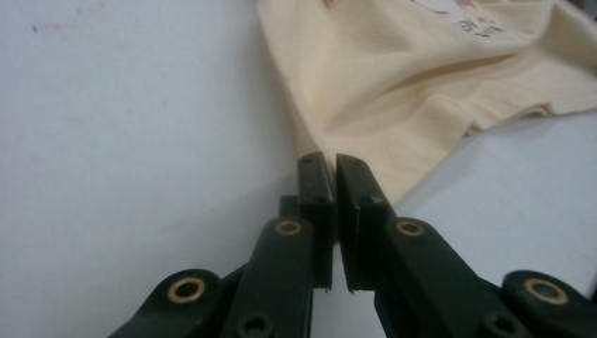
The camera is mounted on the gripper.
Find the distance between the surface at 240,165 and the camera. 4.7 inches.
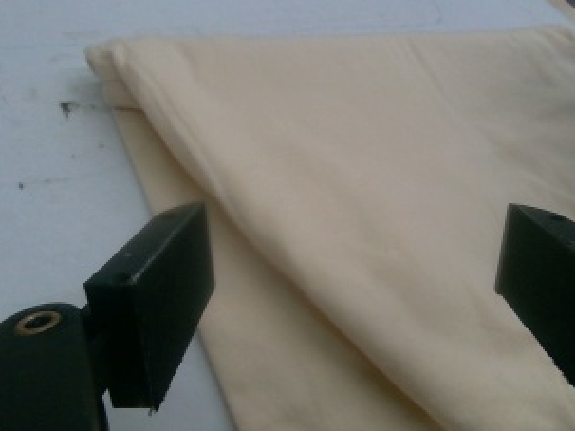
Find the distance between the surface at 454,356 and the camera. 5.7 inches.
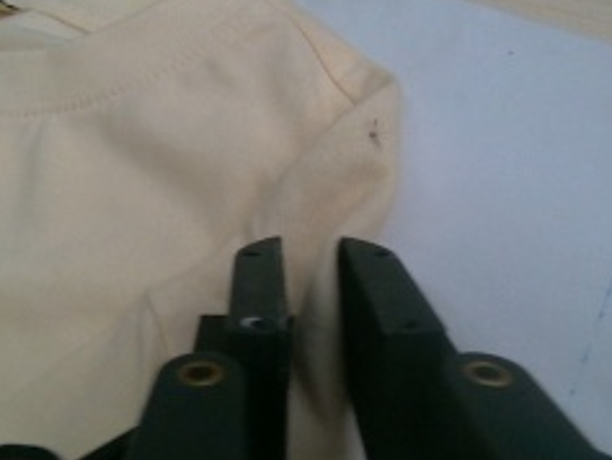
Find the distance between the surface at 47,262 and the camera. 4.7 inches.
